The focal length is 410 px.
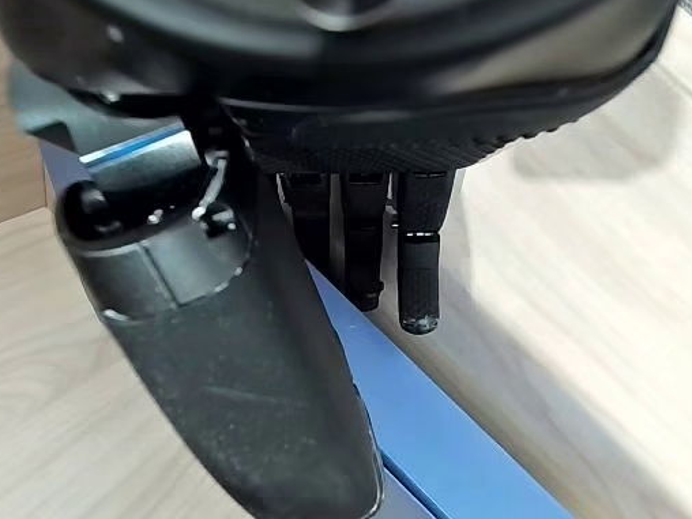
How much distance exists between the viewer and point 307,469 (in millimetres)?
67

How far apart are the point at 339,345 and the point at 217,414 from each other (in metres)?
0.024

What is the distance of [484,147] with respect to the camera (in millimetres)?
65

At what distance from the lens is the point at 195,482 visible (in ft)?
0.883

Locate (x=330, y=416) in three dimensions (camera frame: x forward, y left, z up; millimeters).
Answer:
(66, 3, -25)

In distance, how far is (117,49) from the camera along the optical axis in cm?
4.5

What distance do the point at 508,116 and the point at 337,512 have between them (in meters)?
0.069

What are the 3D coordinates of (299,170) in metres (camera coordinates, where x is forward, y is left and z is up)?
(0.067, 0.008, 0.014)

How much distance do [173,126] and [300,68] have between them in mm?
18

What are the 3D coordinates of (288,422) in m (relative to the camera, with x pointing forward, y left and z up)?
(0.063, 0.009, -0.025)

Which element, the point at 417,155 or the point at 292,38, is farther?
the point at 417,155

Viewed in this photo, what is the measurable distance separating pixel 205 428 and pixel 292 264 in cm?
2.8

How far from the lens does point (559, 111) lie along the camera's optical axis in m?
0.056

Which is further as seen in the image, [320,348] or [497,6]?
[320,348]

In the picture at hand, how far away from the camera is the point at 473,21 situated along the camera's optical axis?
0.145ft

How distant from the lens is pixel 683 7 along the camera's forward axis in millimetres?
86

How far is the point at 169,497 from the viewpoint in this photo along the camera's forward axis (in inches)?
10.18

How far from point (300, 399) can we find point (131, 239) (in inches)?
1.31

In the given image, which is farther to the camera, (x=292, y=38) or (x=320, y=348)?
(x=320, y=348)

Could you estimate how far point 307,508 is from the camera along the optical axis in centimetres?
7.0

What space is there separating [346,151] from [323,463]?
0.164ft
